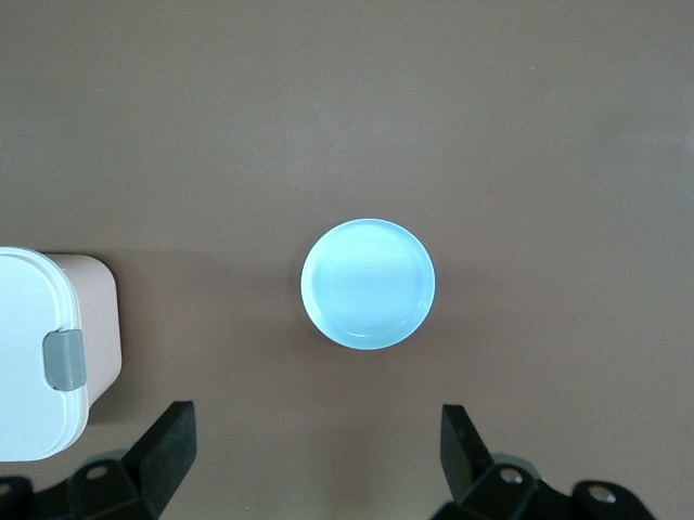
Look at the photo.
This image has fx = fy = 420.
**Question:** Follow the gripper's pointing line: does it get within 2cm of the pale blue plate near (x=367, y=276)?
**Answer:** No

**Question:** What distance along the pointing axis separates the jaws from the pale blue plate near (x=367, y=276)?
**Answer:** Looks like 0.424m.

